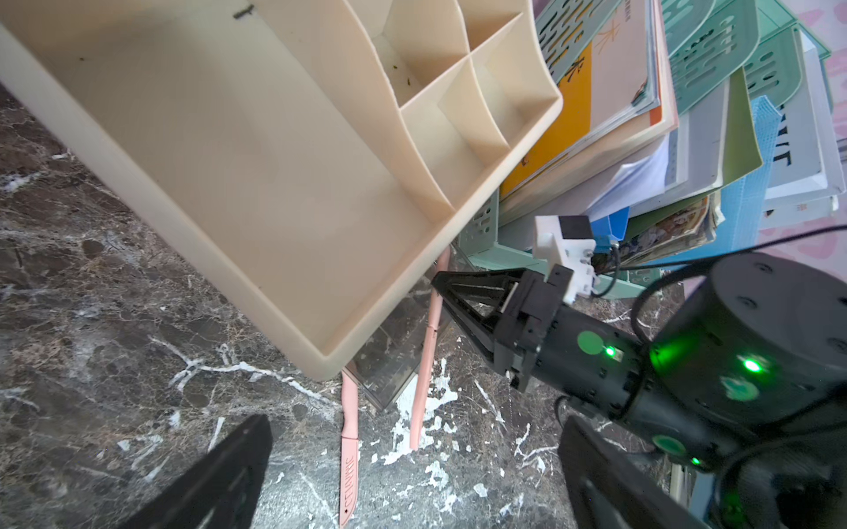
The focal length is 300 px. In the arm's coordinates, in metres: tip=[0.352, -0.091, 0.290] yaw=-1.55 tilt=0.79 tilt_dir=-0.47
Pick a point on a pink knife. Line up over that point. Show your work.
Pink knife: pixel (348, 384)
Spot straight below the gripper: (310, 359)
Offset right in the picture ~ 0.044 m
Offset up in the picture ~ -0.028 m
Picture right, in the arm's axes = (cos(yaw), sin(yaw)) = (cos(-1.55), sin(-1.55)) = (0.021, -1.000)
Picture up, in the arm's axes = (-sin(yaw), cos(yaw)) = (1.000, 0.021)
Move = offset right * picture right + offset up * picture up = 0.044 * (0.021, -1.000) + (-0.028) * (1.000, 0.021) = (-0.027, -0.045) m
Goal = tip + move = (0.352, -0.091) + (-0.027, -0.045) = (0.325, -0.136) m
Length of the move = sqrt((-0.027)**2 + (-0.045)**2) = 0.052 m
Lined up before the move (within 0.02 m)? 0.052 >= 0.02, so no
